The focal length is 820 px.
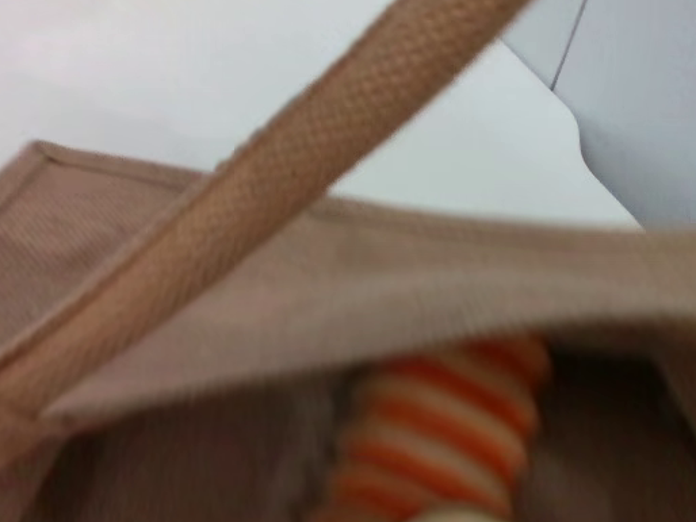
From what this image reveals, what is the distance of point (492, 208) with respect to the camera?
1.273ft

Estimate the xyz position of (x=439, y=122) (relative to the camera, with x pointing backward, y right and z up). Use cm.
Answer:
(-43.1, 4.8, 7.3)

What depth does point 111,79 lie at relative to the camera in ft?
1.38

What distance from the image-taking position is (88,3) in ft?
1.54

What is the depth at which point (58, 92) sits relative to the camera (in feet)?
1.33

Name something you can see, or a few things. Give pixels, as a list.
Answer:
- handle (293, 162)

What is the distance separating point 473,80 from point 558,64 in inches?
2.14

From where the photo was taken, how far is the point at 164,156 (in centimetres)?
38.3

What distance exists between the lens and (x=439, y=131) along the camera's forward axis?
0.42 m

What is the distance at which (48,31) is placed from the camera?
44.2 cm

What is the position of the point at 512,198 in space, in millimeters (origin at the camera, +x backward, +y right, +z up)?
(-396, 79, 30)

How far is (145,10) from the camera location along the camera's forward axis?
0.47 metres
